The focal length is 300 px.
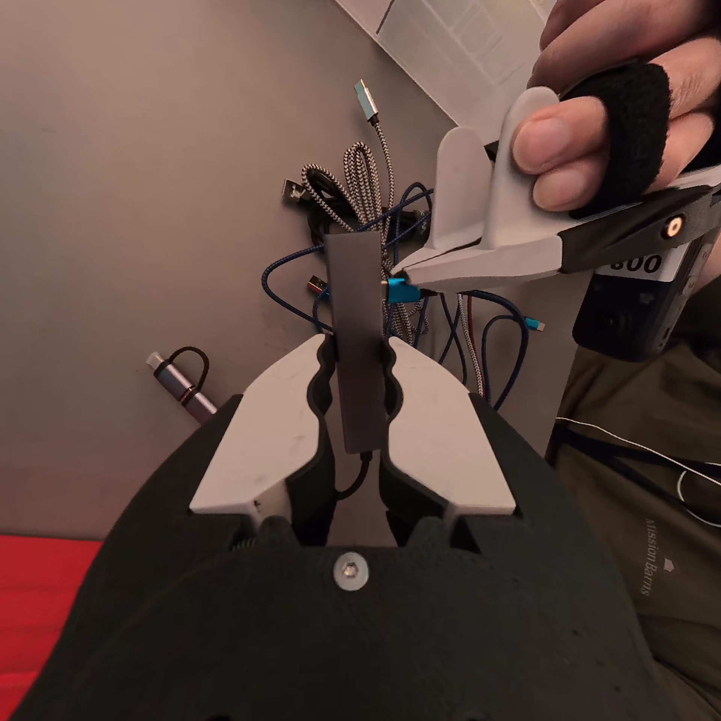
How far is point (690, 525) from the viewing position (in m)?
0.280

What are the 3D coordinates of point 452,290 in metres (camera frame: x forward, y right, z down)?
(0.123, 0.038, -0.028)

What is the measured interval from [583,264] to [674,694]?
0.354 meters

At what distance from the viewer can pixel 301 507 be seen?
0.234 ft

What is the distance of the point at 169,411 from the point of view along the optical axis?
0.689 feet

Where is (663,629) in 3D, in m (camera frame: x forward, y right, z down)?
(0.268, 0.269, 0.238)

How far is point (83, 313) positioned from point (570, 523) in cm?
25.6

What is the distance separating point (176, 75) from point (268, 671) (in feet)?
0.966

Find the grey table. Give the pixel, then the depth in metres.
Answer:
(136, 195), 0.193 metres

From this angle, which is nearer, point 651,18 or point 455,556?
point 455,556

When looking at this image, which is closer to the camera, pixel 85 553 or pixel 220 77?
pixel 85 553

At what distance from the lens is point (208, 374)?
218 mm

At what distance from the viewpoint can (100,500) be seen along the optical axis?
19.8 centimetres

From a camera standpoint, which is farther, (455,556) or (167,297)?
(167,297)

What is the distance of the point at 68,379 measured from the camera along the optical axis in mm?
187

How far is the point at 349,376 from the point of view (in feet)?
0.447

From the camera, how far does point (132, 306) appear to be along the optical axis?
0.645 ft

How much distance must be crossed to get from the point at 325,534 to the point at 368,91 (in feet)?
1.222
